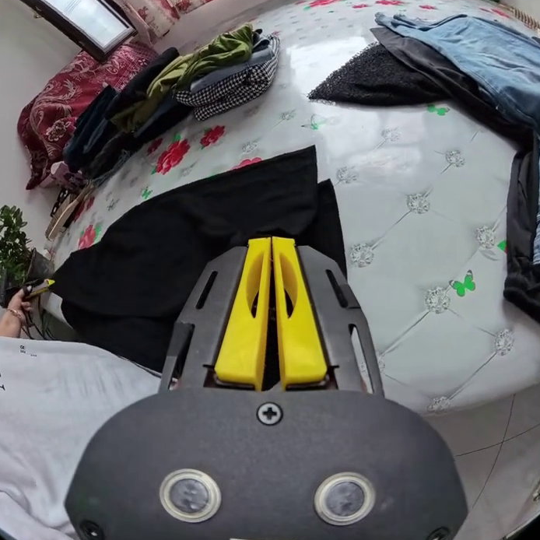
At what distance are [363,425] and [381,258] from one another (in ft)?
0.850

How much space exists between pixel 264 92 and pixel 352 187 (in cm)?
40.7

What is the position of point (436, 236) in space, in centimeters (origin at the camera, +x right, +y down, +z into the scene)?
(22.3, -3.8, 24.1)

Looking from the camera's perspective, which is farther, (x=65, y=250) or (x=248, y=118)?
(x=65, y=250)

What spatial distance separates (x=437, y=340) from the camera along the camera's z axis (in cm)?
21.4

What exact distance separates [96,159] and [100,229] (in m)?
0.346

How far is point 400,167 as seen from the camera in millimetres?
280

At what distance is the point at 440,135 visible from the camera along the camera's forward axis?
0.257 m

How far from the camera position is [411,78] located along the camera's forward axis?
10.41 inches

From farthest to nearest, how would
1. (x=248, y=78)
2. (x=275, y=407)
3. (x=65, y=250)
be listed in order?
(x=65, y=250)
(x=248, y=78)
(x=275, y=407)

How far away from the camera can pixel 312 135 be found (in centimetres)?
36.2

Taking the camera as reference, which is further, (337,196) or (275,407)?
(337,196)

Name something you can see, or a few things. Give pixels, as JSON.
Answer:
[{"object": "pants", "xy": [198, 230]}]

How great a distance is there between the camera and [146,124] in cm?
59.3

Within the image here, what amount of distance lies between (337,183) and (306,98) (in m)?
0.263

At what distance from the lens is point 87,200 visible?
0.830m

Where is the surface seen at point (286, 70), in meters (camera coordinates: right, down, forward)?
(0.054, -0.563, 0.456)

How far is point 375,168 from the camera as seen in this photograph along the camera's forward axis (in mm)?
297
